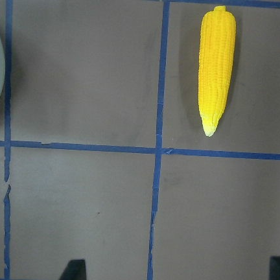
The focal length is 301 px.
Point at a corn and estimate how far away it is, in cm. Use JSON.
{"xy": [216, 68], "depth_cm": 43.4}
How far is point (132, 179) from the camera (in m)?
0.497
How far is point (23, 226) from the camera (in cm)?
50.3
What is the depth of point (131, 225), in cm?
50.6
